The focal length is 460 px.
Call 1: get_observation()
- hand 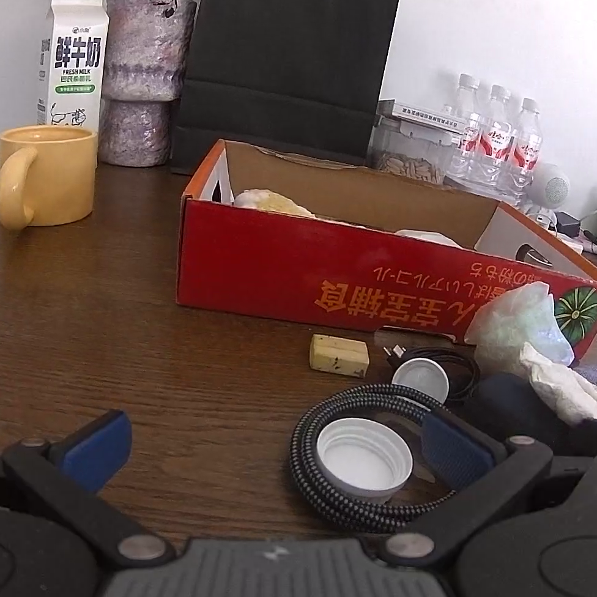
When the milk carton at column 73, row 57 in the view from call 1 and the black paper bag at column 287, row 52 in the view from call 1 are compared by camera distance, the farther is the black paper bag.
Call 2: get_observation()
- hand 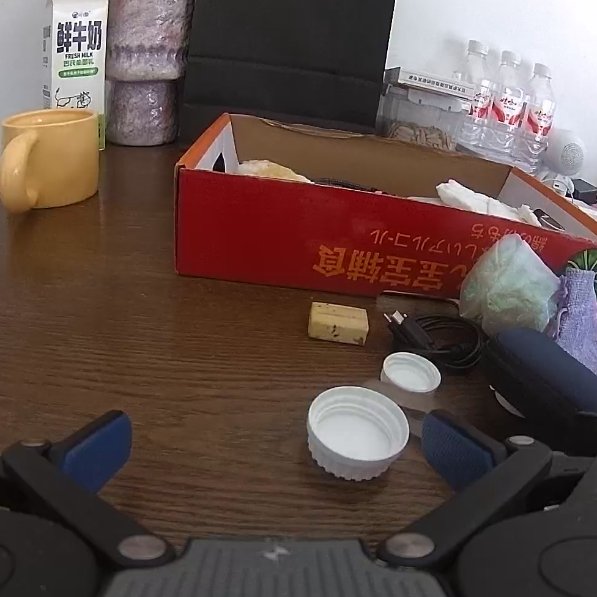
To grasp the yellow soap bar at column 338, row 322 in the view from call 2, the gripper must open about 2.1 centimetres.
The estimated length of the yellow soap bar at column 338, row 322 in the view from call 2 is 3.3 centimetres.
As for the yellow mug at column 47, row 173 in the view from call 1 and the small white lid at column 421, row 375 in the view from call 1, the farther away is the yellow mug.
